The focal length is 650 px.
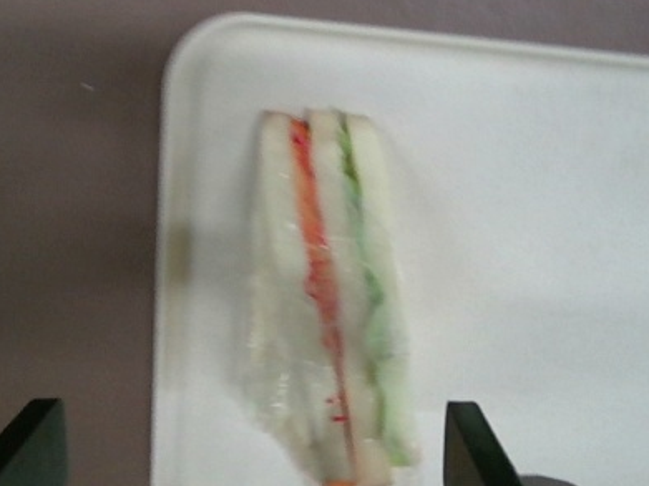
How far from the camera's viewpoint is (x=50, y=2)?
26.1 centimetres

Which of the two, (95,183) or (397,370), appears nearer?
(397,370)

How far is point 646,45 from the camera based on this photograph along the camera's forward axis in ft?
0.894

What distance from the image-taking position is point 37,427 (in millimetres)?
133

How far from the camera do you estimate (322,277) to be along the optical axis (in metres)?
0.240

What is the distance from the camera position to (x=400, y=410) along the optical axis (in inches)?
8.77

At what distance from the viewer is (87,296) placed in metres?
0.306

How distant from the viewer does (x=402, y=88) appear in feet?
0.904

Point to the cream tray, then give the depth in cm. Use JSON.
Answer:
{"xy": [603, 277], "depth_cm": 30.8}

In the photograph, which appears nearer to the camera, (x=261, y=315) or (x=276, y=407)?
(x=276, y=407)

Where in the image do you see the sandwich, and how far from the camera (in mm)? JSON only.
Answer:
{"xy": [329, 294], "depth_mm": 237}

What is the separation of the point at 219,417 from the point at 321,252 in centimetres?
12.8

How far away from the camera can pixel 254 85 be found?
27.3 centimetres

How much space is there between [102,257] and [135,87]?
0.082 meters

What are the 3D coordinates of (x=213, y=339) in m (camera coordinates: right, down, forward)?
(-0.054, 0.046, 0.313)

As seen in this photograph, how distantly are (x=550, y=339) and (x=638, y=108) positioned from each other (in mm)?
115

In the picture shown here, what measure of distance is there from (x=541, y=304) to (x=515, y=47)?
12.2 centimetres

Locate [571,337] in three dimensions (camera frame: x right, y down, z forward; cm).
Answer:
(12.0, 4.5, 31.8)

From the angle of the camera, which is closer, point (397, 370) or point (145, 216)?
point (397, 370)
